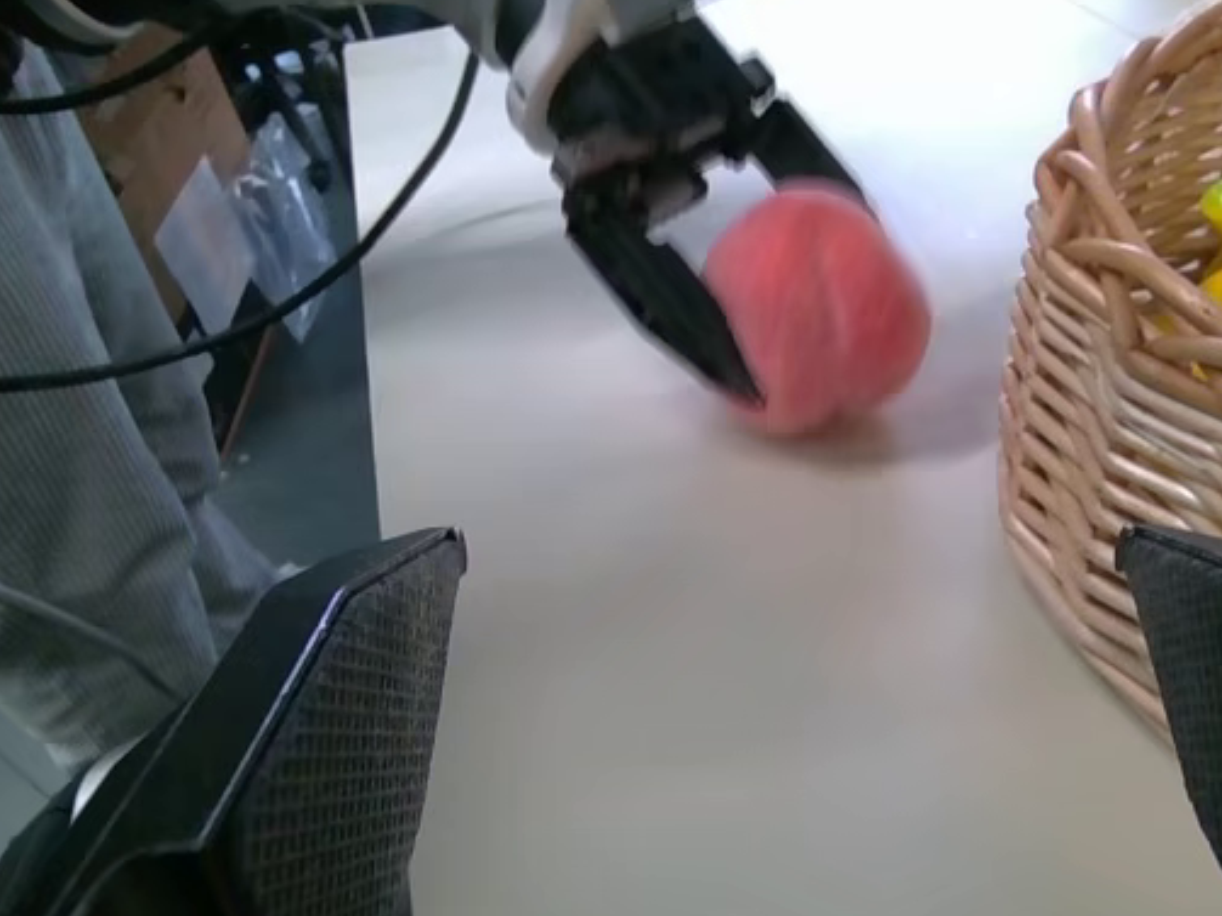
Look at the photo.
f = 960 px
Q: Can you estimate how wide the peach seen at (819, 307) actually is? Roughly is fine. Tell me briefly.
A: About 5 cm, judging by the image.
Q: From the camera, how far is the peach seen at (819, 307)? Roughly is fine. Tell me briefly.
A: Somewhere near 25 cm.
